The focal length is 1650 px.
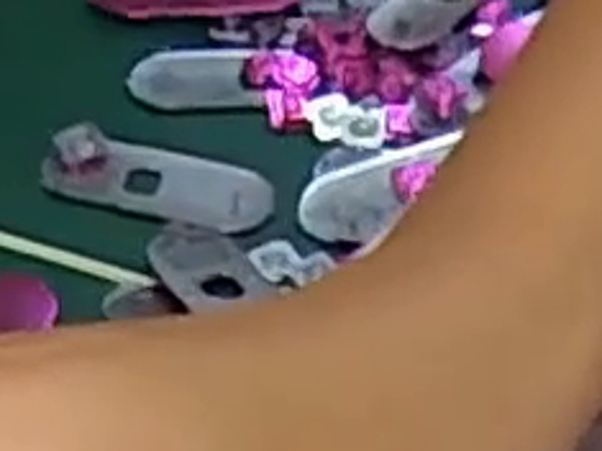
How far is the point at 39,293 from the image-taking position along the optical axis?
338mm

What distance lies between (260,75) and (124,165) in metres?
0.04

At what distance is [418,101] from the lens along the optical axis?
1.227 ft

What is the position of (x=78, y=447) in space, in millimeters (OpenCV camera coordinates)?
(-25, 25, 185)

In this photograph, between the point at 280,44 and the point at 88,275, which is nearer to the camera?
the point at 88,275

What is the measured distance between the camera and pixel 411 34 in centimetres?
38.9

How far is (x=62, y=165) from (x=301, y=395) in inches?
6.96

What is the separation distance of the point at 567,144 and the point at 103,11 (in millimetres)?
174

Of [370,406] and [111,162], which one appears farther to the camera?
[111,162]

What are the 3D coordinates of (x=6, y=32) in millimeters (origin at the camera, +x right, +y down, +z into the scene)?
(-68, -45, 394)

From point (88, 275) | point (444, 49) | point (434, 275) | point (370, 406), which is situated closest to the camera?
point (370, 406)

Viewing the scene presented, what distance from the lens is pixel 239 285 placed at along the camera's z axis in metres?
0.34

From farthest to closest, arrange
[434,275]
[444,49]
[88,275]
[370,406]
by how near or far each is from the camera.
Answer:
1. [444,49]
2. [88,275]
3. [434,275]
4. [370,406]

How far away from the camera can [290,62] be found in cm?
38.6

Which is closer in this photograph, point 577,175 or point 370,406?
point 370,406

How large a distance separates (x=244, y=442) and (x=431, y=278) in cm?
4.6

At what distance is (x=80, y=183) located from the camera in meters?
0.36

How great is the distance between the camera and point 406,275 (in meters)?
0.23

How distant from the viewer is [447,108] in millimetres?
373

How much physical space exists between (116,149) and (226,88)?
3.1cm

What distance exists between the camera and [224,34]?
0.40m

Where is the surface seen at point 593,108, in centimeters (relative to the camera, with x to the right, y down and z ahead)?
(4.6, -1.8, 25.8)
